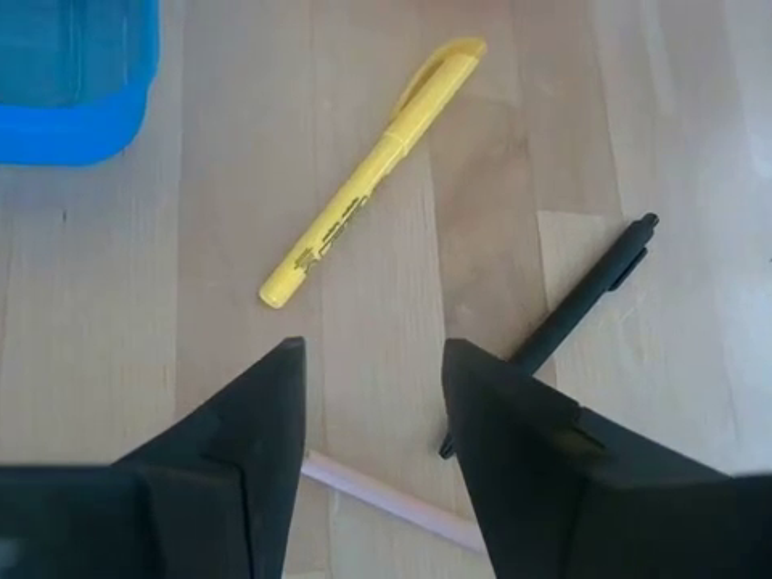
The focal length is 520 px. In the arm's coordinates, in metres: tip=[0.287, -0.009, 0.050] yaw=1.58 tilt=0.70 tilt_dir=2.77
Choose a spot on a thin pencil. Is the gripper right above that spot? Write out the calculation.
Thin pencil: at (377, 492)
Where the gripper would land: (299, 400)
Offset right in the picture ~ 0.026 m
Offset up in the picture ~ -0.028 m
Picture right, in the arm's axes = (cos(yaw), sin(yaw)) = (cos(1.58), sin(1.58)) = (-0.009, 1.000)
Picture up, in the arm's axes = (-sin(yaw), cos(yaw)) = (-1.000, -0.009)
Move = offset right * picture right + offset up * picture up = 0.026 * (-0.009, 1.000) + (-0.028) * (-1.000, -0.009) = (0.028, 0.026) m
Goal = tip + move = (0.287, -0.009) + (0.028, 0.026) = (0.315, 0.017) m
Length of the move = sqrt(0.028**2 + 0.026**2) = 0.038 m
Lined up (within 0.02 m)? 0.038 >= 0.02, so no
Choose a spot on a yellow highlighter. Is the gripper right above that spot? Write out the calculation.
Yellow highlighter: at (372, 169)
Where the gripper would land: (299, 400)
Offset right in the picture ~ 0.023 m
Offset up in the picture ~ 0.079 m
Picture right, in the arm's axes = (cos(yaw), sin(yaw)) = (cos(1.58), sin(1.58)) = (-0.009, 1.000)
Picture up, in the arm's axes = (-sin(yaw), cos(yaw)) = (-1.000, -0.009)
Move = offset right * picture right + offset up * picture up = 0.023 * (-0.009, 1.000) + 0.079 * (-1.000, -0.009) = (-0.079, 0.022) m
Goal = tip + move = (0.287, -0.009) + (-0.079, 0.022) = (0.208, 0.013) m
Length of the move = sqrt((-0.079)**2 + 0.022**2) = 0.082 m
Lined up (within 0.02 m)? 0.082 >= 0.02, so no
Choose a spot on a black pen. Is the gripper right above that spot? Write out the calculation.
Black pen: at (566, 322)
Where the gripper would land: (299, 400)
Offset right in the picture ~ 0.103 m
Offset up in the picture ~ 0.031 m
Picture right, in the arm's axes = (cos(yaw), sin(yaw)) = (cos(1.58), sin(1.58)) = (-0.009, 1.000)
Picture up, in the arm's axes = (-sin(yaw), cos(yaw)) = (-1.000, -0.009)
Move = offset right * picture right + offset up * picture up = 0.103 * (-0.009, 1.000) + 0.031 * (-1.000, -0.009) = (-0.032, 0.103) m
Goal = tip + move = (0.287, -0.009) + (-0.032, 0.103) = (0.255, 0.094) m
Length of the move = sqrt((-0.032)**2 + 0.103**2) = 0.108 m
Lined up (within 0.02 m)? 0.108 >= 0.02, so no
